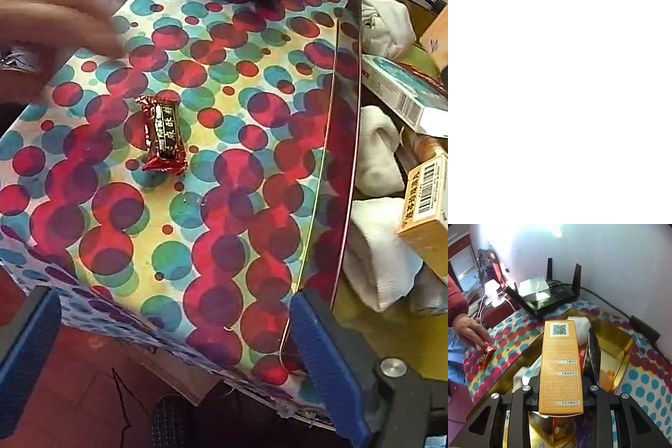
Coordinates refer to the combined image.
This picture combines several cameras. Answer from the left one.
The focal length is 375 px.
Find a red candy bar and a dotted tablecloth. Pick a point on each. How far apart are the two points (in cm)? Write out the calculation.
Red candy bar: at (161, 132), depth ≈ 23.3 cm
Dotted tablecloth: at (118, 230), depth ≈ 22.5 cm
Difference across the image ≈ 6.6 cm
Depth difference = 23.3 - 22.5 = 0.8 cm
Distance = √(difference across the image² + depth difference²) = √(6.6² + 0.8²) = 6.6 cm
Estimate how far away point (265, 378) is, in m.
0.196
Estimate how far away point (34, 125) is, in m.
0.248
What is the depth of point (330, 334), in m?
0.086
